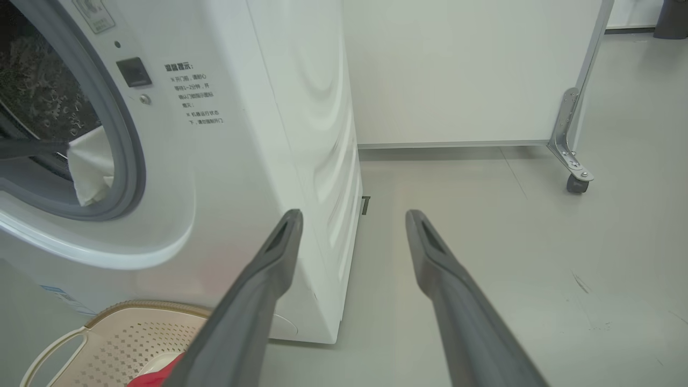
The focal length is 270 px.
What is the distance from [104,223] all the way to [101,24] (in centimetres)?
26.3

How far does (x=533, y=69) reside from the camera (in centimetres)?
68.9

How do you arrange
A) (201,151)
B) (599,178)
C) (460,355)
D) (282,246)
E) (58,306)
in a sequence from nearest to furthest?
(460,355), (282,246), (201,151), (58,306), (599,178)

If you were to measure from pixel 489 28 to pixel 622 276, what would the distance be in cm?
64.1

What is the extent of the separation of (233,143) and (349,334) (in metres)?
0.405

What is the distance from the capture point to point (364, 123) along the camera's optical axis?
34.31 inches

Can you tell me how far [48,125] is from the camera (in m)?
0.376

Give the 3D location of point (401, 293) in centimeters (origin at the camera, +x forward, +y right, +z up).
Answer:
(53.7, 12.5, -16.2)

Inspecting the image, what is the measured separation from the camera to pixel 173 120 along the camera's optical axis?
0.209m

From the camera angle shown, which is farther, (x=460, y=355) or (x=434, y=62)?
(x=434, y=62)

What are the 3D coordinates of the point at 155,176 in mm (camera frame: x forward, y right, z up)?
(273, -192, 40)

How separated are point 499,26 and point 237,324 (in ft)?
2.884

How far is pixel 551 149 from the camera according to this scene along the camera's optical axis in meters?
0.783

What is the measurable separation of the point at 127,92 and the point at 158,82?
1.43 inches

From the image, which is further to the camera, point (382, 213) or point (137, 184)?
point (382, 213)

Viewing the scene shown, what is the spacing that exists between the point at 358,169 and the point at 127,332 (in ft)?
2.049

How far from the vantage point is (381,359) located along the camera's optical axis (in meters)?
0.441

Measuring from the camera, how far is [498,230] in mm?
627

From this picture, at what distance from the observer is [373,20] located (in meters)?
0.688

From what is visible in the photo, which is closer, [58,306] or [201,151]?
[201,151]

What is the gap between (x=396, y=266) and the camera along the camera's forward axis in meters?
0.595

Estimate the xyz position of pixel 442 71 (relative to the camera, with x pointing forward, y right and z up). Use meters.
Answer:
(0.732, 0.290, 0.403)

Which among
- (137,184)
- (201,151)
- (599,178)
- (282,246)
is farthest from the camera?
(599,178)
